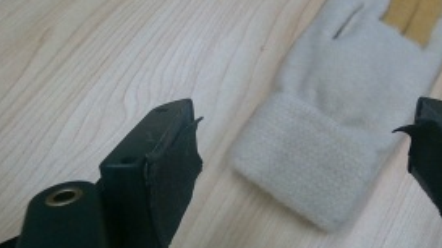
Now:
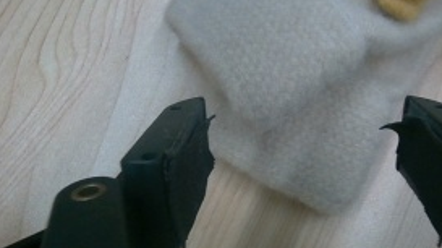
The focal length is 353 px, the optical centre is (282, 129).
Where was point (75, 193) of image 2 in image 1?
on the gripper
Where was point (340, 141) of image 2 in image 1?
[339, 176]
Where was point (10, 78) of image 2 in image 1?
[101, 109]
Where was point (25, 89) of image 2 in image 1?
[111, 118]
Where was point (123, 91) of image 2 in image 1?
hidden
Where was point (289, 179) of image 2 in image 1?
[299, 200]
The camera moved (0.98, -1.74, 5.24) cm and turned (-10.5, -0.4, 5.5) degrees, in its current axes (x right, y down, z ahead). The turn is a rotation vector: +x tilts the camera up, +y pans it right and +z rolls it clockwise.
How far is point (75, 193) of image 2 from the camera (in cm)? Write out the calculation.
Same point in image 1: it moves with the camera, so can't triangulate
Depth ≈ 7.0 cm
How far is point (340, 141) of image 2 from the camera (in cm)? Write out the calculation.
Same point in image 1: (339, 176)
Lens distortion: small
With the camera's turn undone = (339, 176) rotated by (10.5, 0.4, -5.5) degrees = (342, 105)
Shift in y = 105 - 141 = -36 px
Pixels from centre = 105 - 129 = -24 px
Depth = (focal length * move down - pixels from centre * move ahead) / shift = (353 * (-1.74) - (-24) * 5.24) / (-36) = (-614.22 - (-125.76)) / (-36) = -488.46 / (-36) = 13.6 cm
